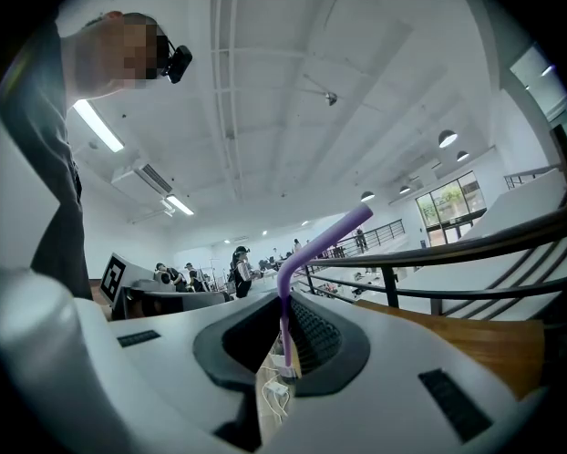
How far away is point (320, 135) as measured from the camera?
122.08 inches

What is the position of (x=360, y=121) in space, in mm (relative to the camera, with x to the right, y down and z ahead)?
(1990, -2728, 2743)

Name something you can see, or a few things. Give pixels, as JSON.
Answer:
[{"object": "straw", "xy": [313, 249]}]

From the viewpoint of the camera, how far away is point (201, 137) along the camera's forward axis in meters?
2.09

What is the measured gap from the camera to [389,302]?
686 mm

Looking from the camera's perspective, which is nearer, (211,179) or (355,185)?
(211,179)

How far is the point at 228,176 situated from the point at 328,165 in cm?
336.6

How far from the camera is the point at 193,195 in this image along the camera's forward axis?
3.69m

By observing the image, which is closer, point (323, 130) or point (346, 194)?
point (323, 130)

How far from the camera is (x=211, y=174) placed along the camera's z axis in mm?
3203

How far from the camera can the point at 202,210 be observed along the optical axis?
15.435 ft

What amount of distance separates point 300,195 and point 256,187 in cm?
176.1

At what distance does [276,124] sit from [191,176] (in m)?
2.37

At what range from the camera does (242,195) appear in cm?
468.2

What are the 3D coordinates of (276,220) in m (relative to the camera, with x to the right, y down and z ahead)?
(-0.262, -0.260, 5.211)

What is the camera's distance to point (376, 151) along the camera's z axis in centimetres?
398.5

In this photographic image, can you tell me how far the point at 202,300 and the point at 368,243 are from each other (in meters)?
7.22

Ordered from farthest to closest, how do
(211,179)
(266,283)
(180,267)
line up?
1. (180,267)
2. (211,179)
3. (266,283)
